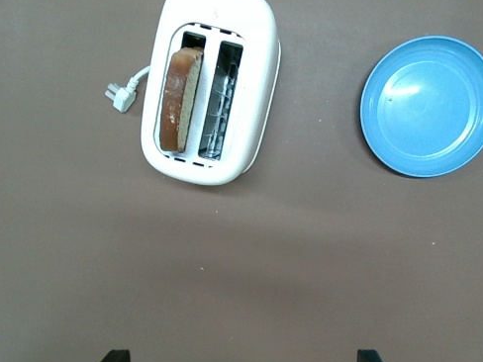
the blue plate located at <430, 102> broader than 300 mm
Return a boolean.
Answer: false
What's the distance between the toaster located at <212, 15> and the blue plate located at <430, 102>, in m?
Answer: approximately 0.342 m
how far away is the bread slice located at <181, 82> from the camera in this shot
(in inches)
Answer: approximately 14.2 in
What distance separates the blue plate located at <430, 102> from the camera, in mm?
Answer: approximately 564 mm
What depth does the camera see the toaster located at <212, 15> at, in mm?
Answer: approximately 402 mm
